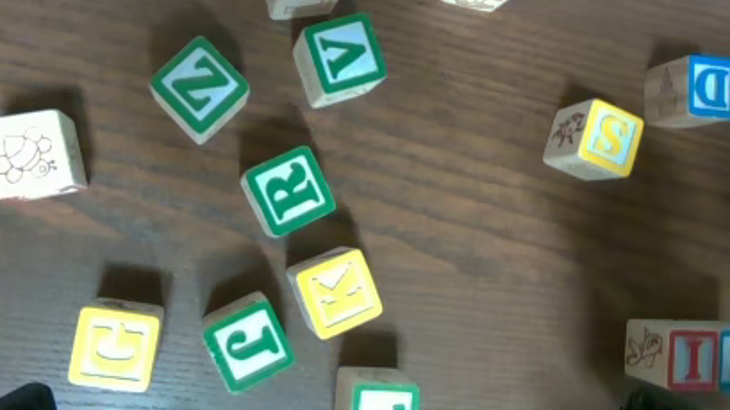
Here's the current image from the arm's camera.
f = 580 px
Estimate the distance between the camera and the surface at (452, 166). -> Roughly 11.5 inches from the viewpoint.
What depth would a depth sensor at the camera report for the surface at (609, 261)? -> Maybe 12.4 inches.
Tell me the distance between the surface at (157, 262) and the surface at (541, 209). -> Roughly 7.5 inches in a straight line.
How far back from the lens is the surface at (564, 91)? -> Around 12.2 inches.
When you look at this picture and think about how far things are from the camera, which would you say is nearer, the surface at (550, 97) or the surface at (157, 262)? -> The surface at (157, 262) is closer.
